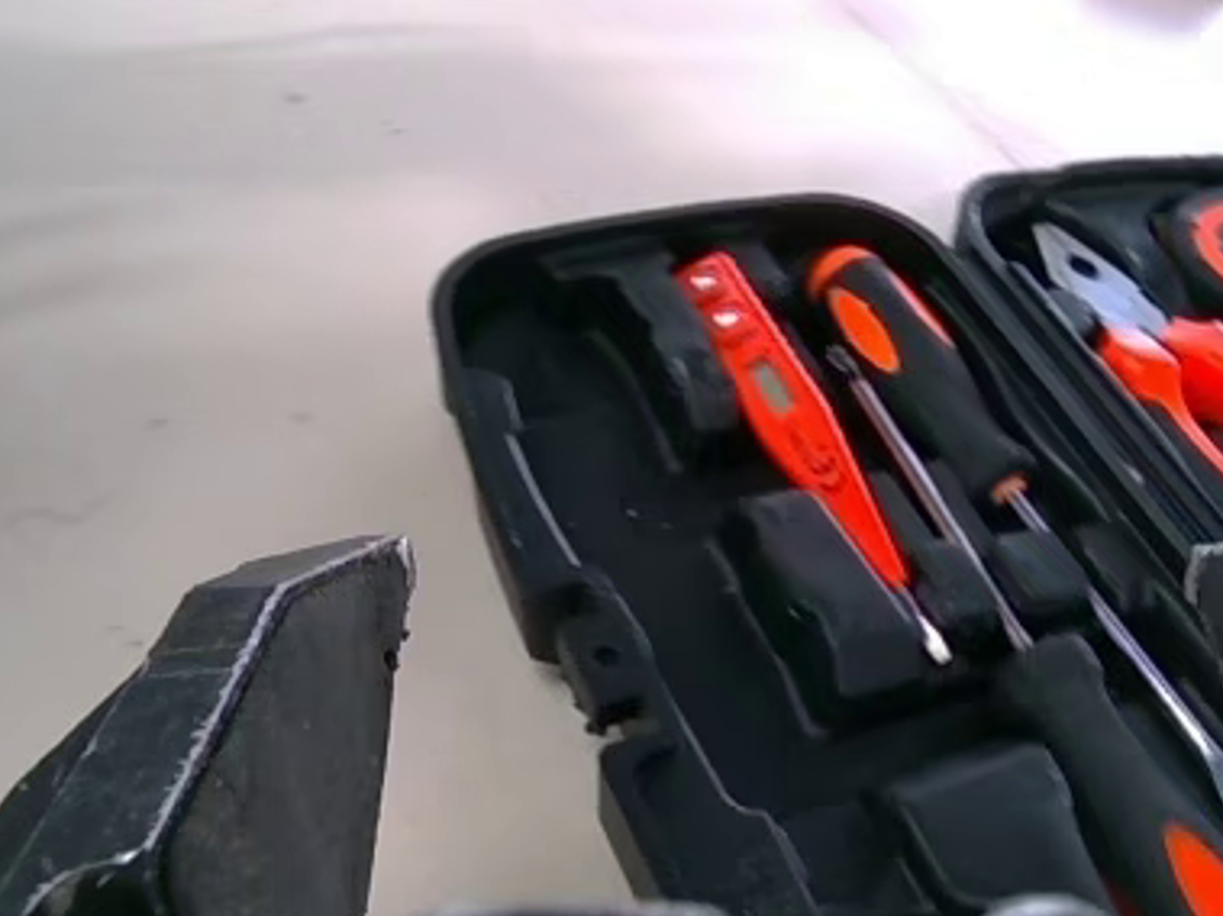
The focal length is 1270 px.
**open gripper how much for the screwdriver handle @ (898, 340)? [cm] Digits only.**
2.1

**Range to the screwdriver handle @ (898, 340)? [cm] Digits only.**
31.0

